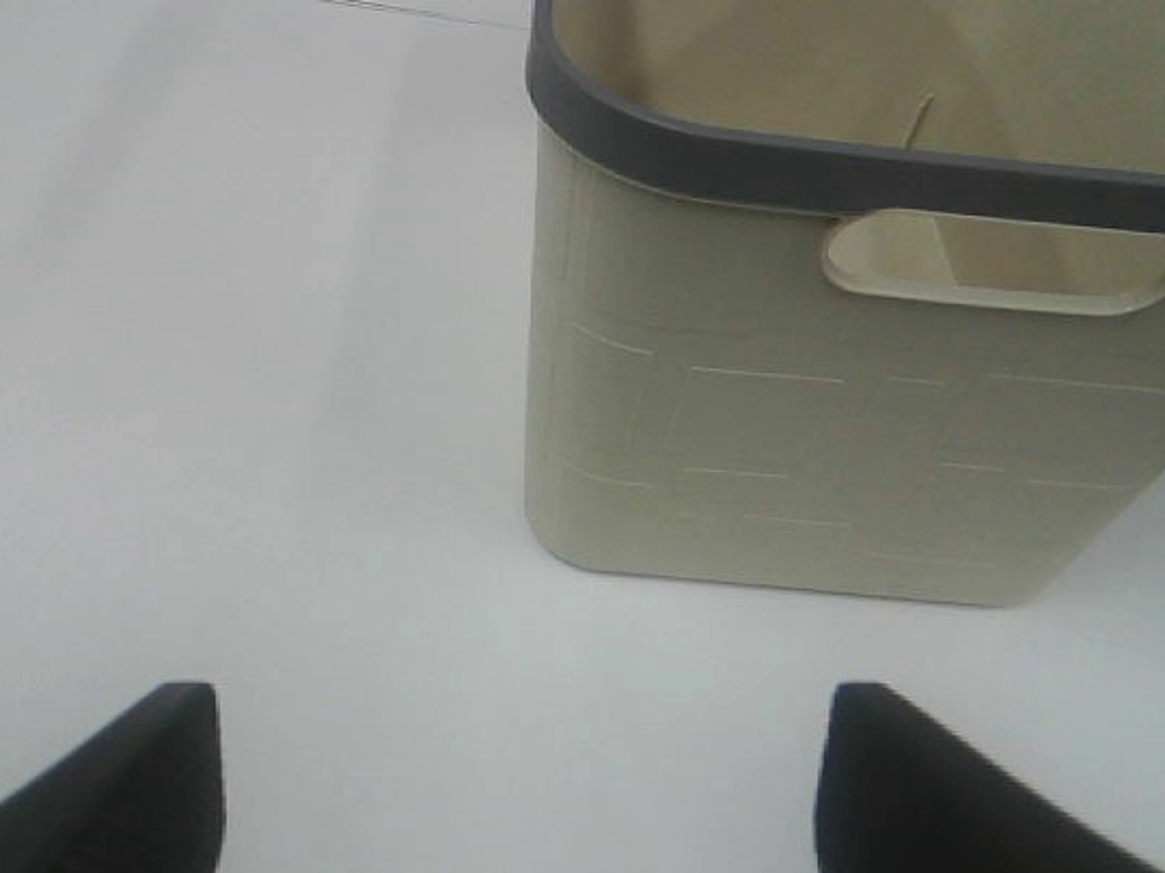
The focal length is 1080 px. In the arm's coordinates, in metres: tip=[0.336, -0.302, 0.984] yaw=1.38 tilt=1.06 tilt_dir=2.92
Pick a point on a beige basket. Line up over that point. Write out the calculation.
Beige basket: at (866, 432)
Spot straight below the gripper: below the image
Gap right in the image: about 0.118 m
Gap up in the image: about 0.169 m
Image right, in the arm's axes = (cos(yaw), sin(yaw)) = (cos(1.38), sin(1.38)) = (0.190, 0.982)
Image up, in the arm's axes = (-sin(yaw), cos(yaw)) = (-0.982, 0.190)
Move = gap right * image right + gap up * image up = 0.118 * (0.190, 0.982) + 0.169 * (-0.982, 0.190) = (-0.144, 0.148) m
New position = tip + move = (0.336, -0.302) + (-0.144, 0.148) = (0.192, -0.154) m
Distance to move = sqrt((-0.144)^2 + 0.148^2) = 0.206 m
Lined up before moving (within 0.02 m)? 0.206 >= 0.02, so no
